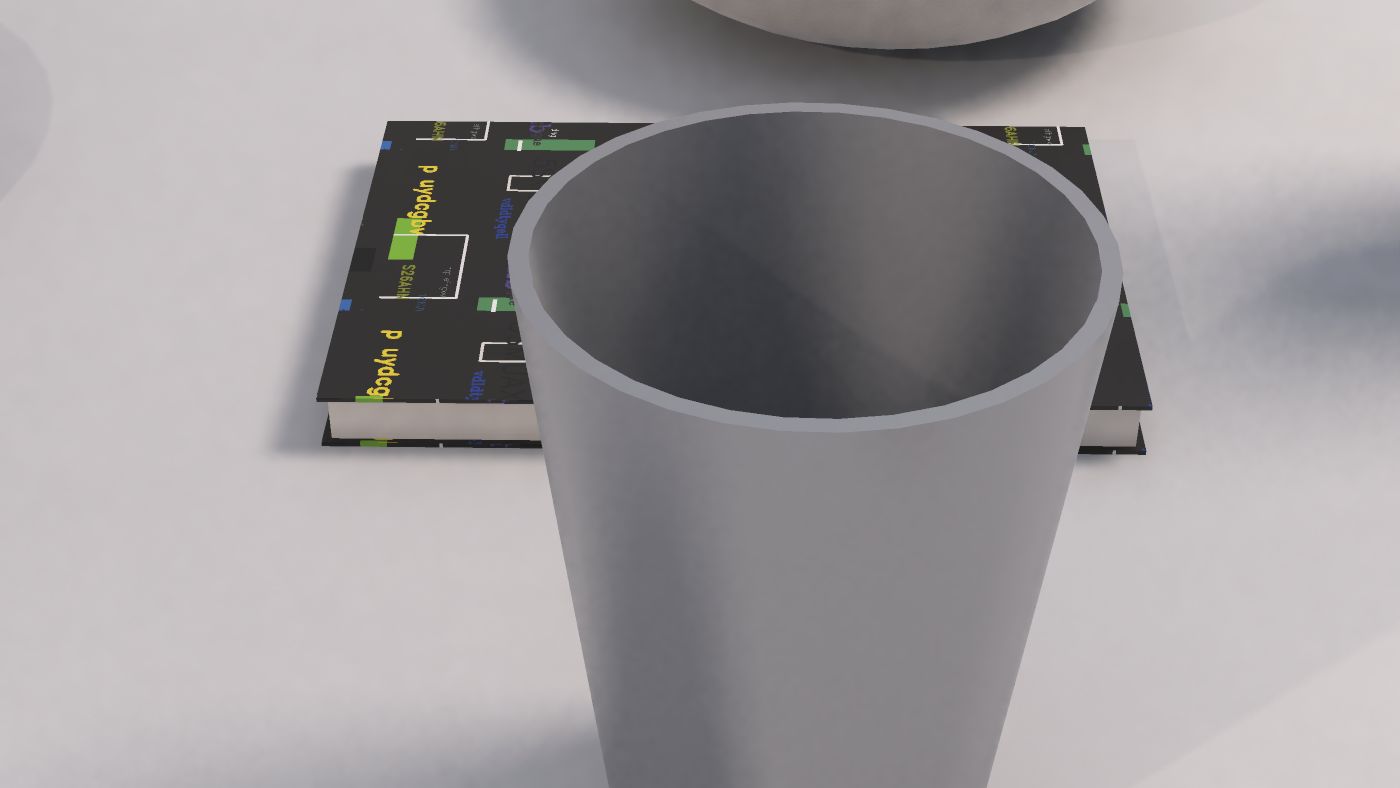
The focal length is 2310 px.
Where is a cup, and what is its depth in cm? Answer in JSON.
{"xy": [808, 531], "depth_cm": 31.0}
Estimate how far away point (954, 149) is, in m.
0.36
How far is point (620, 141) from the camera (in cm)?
35.9
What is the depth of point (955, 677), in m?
0.34
